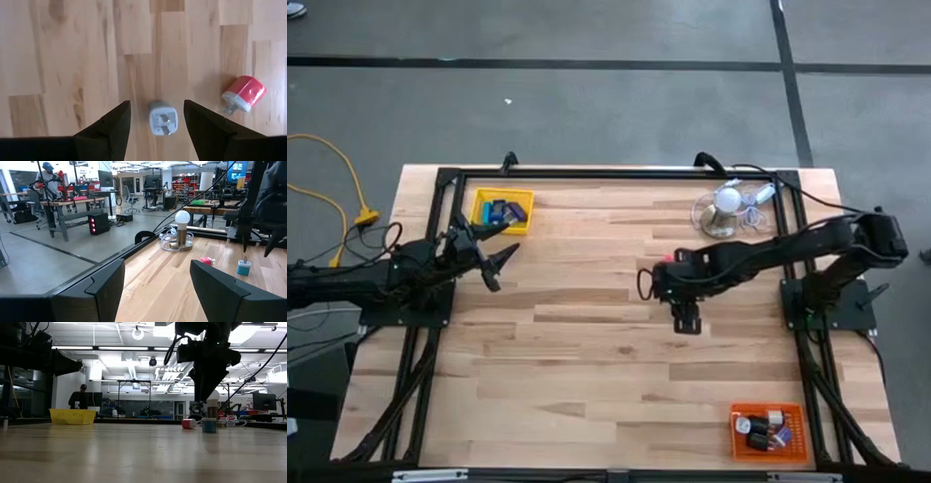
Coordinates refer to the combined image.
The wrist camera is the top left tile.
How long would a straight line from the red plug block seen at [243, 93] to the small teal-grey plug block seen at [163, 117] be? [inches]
3.7 inches.
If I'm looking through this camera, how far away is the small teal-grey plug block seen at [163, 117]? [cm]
15.2 centimetres.
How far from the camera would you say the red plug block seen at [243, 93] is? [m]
0.162 metres.
